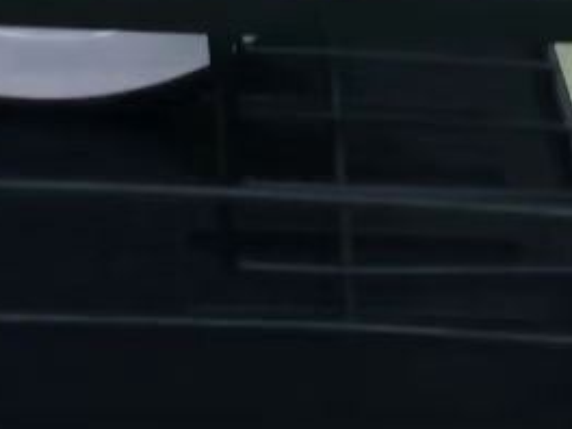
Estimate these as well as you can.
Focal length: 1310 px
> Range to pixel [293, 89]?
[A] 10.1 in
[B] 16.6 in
[B]
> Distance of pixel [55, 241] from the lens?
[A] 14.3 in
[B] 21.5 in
[A]
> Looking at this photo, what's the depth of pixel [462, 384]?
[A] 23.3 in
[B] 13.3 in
[B]
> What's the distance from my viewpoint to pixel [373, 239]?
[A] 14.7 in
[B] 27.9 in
[A]
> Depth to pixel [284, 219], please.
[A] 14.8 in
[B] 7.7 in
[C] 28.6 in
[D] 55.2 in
[A]
